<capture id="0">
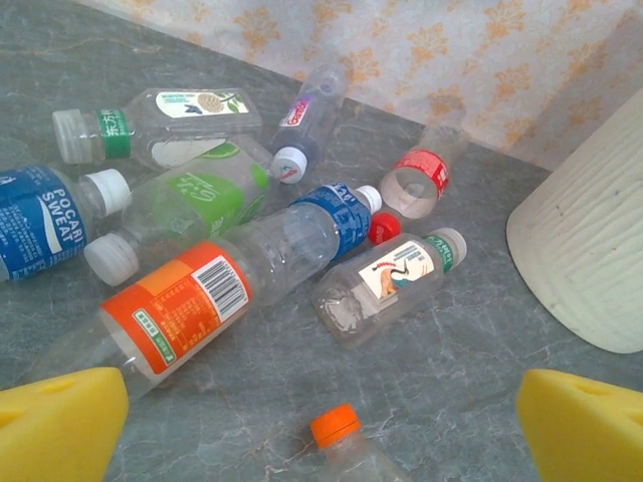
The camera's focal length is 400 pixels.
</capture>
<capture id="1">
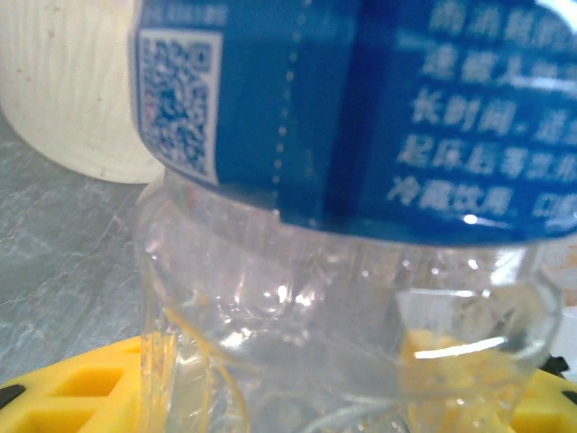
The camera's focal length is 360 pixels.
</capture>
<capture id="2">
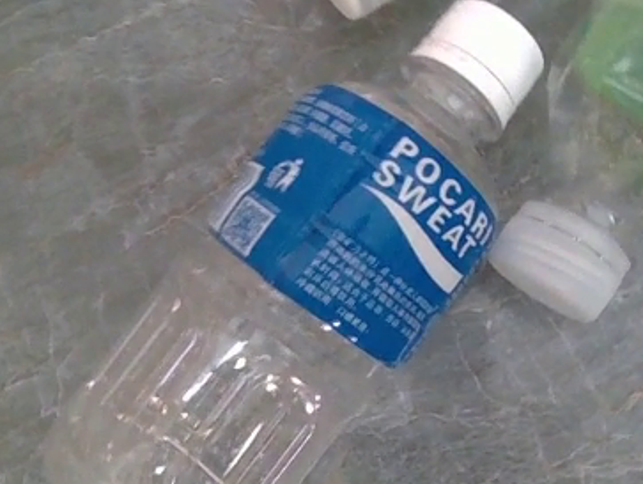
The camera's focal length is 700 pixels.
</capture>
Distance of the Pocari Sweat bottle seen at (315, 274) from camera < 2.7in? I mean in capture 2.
No.
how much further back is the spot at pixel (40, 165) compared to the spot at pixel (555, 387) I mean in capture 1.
10.9in.
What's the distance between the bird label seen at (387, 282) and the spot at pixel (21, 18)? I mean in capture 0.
approx 17.6in
